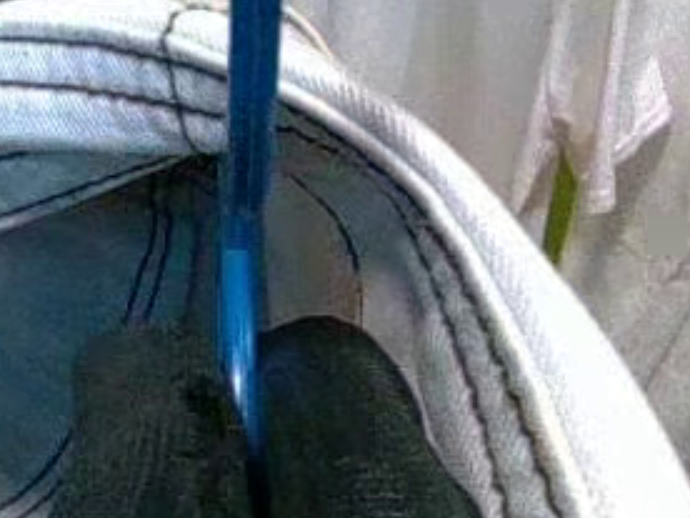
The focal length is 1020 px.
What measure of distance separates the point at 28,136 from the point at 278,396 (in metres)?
0.046

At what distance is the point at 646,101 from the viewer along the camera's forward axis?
0.600 m

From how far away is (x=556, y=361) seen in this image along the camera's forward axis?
9.3 centimetres

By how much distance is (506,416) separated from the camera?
0.092 metres

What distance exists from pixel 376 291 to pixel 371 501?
0.041 meters

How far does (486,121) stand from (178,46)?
0.600 meters

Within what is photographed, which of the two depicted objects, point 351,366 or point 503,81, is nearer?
point 351,366

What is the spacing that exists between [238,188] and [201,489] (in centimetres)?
3.0

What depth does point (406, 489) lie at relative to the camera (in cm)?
6.8

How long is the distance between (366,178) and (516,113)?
1.867ft

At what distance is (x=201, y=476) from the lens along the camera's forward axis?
68 mm

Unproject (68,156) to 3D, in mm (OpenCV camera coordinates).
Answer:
(-31, -12, 112)

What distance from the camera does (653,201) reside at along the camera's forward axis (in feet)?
2.223

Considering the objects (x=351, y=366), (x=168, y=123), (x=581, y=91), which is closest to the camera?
(x=351, y=366)

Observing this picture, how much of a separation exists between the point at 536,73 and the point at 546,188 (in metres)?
0.078

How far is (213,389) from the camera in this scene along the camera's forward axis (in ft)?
0.253

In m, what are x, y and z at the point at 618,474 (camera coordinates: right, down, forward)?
(0.022, 0.018, 0.088)

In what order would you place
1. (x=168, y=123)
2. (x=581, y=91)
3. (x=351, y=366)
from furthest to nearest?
1. (x=581, y=91)
2. (x=168, y=123)
3. (x=351, y=366)

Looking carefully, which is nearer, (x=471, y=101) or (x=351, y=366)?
(x=351, y=366)

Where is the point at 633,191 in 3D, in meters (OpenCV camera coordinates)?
(0.177, -0.042, 0.673)

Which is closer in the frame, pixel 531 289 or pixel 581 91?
pixel 531 289

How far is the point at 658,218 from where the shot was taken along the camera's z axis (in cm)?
68.5

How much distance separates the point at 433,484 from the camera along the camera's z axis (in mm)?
70
